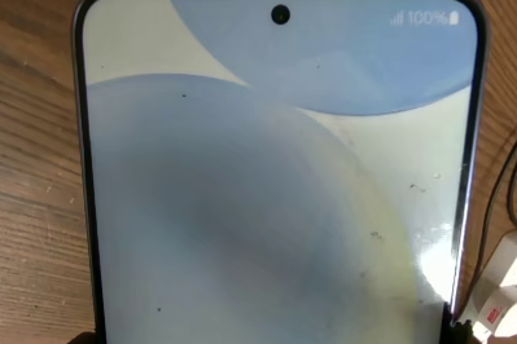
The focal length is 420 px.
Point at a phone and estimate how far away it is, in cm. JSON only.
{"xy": [279, 97], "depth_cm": 7.2}
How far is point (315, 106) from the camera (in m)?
0.072
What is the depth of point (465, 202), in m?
0.078
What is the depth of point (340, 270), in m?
0.083
